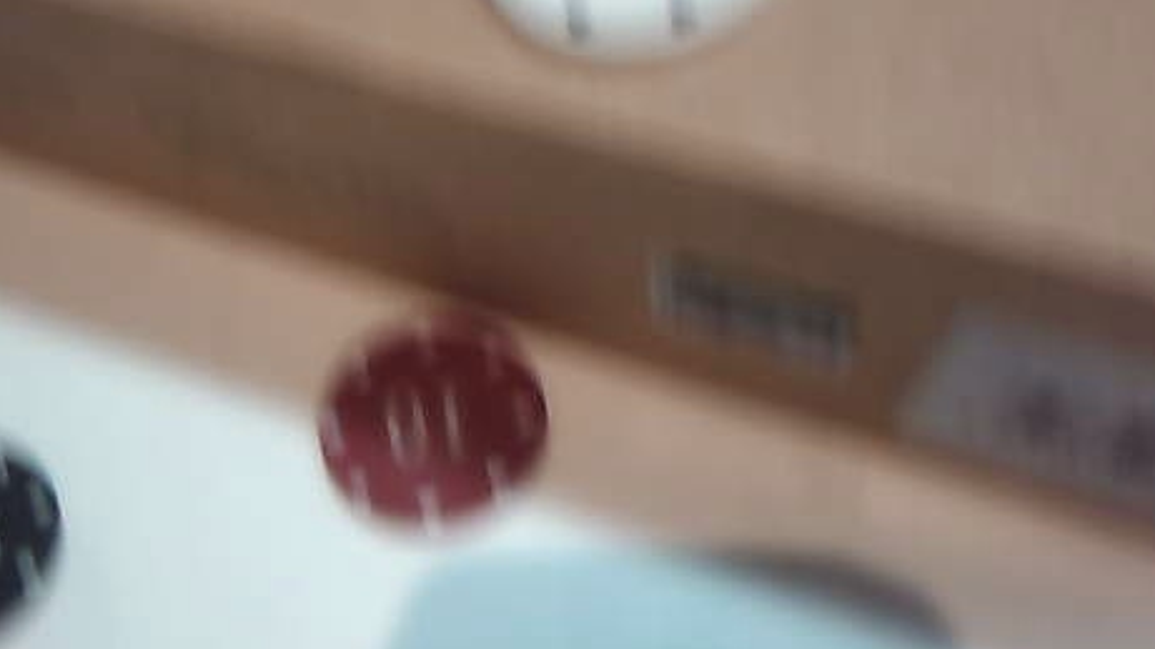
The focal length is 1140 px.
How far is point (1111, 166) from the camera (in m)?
0.123
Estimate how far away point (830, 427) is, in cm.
18.1
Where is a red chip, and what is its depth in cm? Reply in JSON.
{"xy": [434, 419], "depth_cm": 19.2}
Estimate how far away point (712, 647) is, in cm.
17.4
